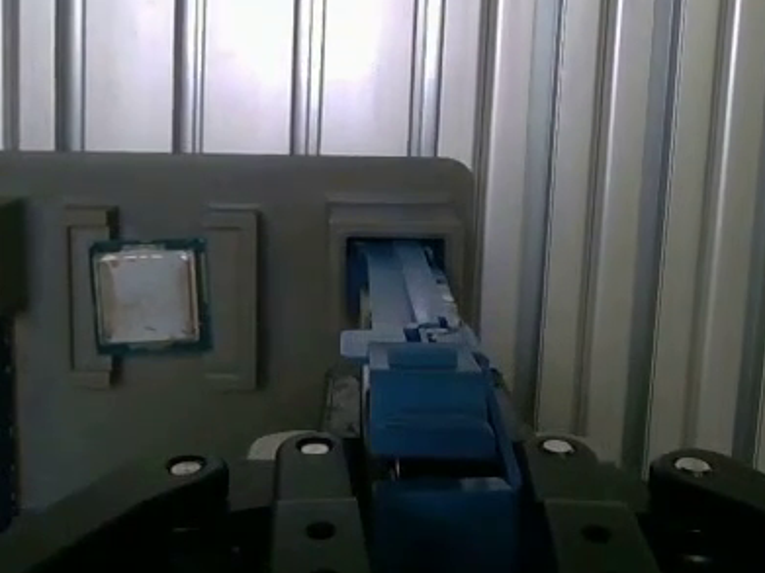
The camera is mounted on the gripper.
### Looking at this photo, what's the depth of the chip?
24.5 centimetres

### In the real world, how wide is the chip?
3.6 centimetres

